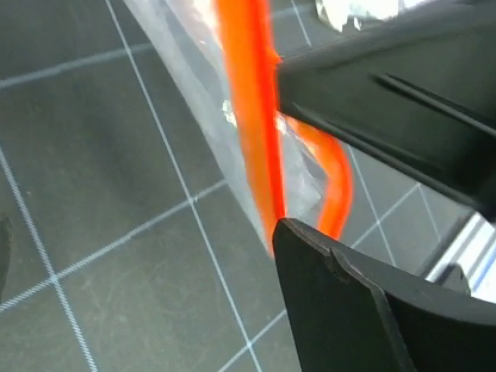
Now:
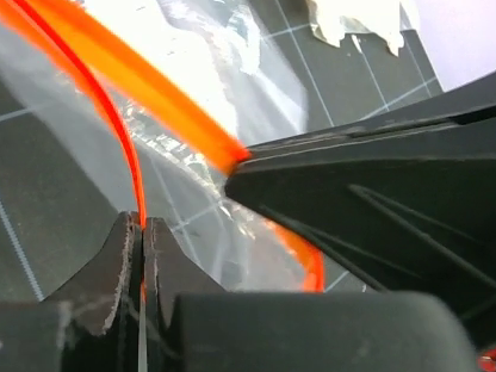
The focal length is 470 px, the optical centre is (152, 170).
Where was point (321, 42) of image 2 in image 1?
[325, 26]
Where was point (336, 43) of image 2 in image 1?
[339, 28]
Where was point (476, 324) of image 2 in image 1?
moved
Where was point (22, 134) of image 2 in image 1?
[32, 99]
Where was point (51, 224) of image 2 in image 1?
[62, 195]
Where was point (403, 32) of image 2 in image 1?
hidden
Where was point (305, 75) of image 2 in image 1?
hidden
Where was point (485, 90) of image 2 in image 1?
moved
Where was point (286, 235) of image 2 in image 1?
moved
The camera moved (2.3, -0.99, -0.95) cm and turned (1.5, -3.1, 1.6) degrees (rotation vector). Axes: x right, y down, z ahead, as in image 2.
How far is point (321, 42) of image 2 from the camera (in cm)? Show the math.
Match in image 1: (325, 26)
Lens distortion: small
Without the rotation = (325, 26) rotated by (-1.5, 3.1, -1.6) degrees = (349, 31)
Shift in x = 349 − 321 = 28 px
Pixels from centre = 349 − 152 = 197 px
Depth = (focal length × move right − pixels from centre × move ahead) / shift = (470 × 2.3 − 197 × (-0.95)) / 28 = (1081 − (-187.15)) / 28 = 1268.15 / 28 = 45.3 cm
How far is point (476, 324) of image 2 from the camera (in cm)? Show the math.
Match in image 1: it moved, so can't triangulate
Depth by eye ≈ 13.3 cm
